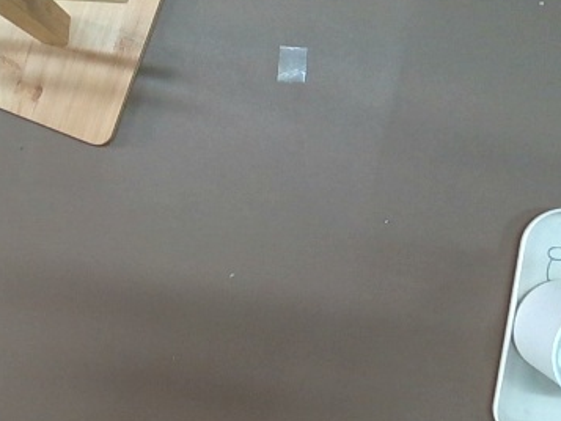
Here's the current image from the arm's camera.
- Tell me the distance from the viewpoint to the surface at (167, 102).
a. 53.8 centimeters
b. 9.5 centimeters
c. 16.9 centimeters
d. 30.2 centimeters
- a. 53.8 centimeters
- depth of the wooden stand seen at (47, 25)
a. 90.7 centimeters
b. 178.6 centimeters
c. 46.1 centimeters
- c. 46.1 centimeters
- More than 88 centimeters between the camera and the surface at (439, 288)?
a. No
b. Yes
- a. No
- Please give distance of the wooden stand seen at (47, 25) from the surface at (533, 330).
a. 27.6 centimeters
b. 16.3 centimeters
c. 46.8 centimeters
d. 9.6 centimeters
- c. 46.8 centimeters
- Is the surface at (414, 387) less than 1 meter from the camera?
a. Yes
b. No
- a. Yes
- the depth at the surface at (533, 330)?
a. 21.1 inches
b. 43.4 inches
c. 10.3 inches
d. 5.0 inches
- a. 21.1 inches
